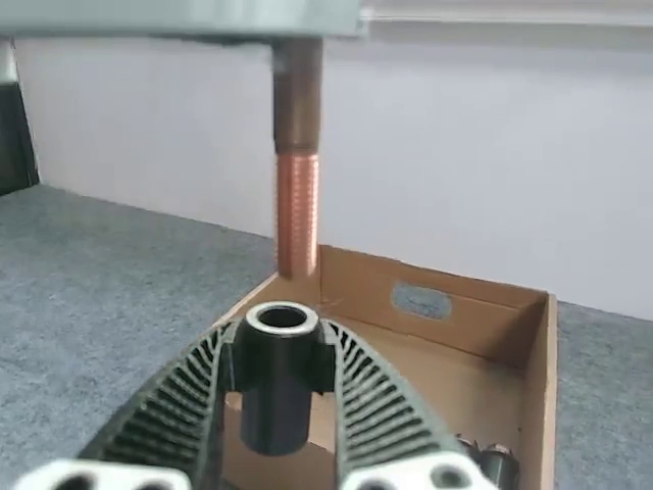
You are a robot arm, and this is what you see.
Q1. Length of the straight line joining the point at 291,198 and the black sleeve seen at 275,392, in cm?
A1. 5.1 centimetres

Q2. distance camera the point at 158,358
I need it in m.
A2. 0.344 metres

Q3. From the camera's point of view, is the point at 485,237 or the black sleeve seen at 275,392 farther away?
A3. the point at 485,237

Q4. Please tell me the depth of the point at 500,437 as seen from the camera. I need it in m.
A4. 0.287 metres

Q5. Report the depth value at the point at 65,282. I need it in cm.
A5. 44.1 centimetres

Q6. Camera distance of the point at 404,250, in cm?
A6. 52.2 centimetres

